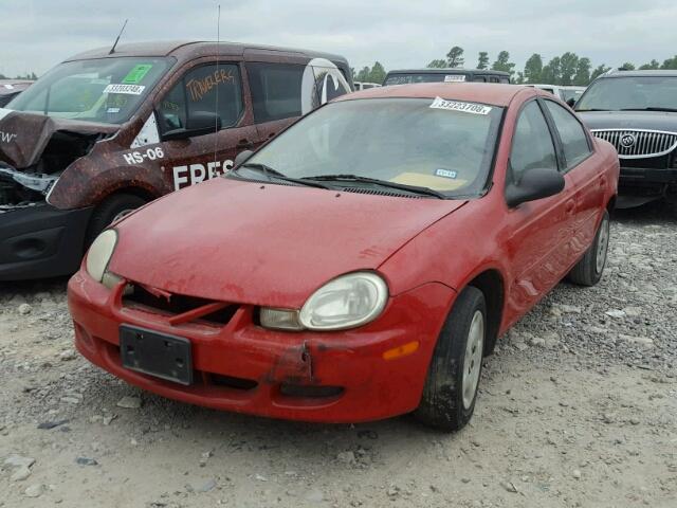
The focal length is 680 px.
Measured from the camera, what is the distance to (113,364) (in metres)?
2.87

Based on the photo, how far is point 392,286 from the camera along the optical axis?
2549 millimetres

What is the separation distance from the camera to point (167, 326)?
261cm

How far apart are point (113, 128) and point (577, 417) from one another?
3.60m

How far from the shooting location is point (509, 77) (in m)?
15.8

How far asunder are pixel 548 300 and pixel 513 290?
1.67 metres

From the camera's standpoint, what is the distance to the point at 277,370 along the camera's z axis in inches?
97.4

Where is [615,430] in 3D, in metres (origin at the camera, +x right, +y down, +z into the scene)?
(1.26, 0.80, 3.11)

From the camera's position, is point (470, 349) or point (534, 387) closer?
point (470, 349)

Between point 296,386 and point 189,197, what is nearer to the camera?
point 296,386

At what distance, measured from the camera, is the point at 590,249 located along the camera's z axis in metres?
4.98

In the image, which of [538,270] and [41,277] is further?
[41,277]

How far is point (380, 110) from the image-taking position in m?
3.89

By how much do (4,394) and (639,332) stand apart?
3672 mm

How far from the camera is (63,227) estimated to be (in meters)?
4.54

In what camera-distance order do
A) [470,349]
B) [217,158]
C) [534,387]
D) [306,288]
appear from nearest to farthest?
[306,288]
[470,349]
[534,387]
[217,158]

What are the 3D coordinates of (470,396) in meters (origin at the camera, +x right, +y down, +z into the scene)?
(0.59, 0.64, 3.04)

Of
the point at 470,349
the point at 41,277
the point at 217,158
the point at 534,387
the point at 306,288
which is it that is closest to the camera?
the point at 306,288

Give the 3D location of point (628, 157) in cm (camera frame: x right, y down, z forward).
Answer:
(328, -109, 770)

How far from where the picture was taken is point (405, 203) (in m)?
3.12

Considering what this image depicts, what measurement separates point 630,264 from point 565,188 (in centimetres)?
230

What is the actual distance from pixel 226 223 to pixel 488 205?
1207 millimetres

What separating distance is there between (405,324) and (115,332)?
1.17m
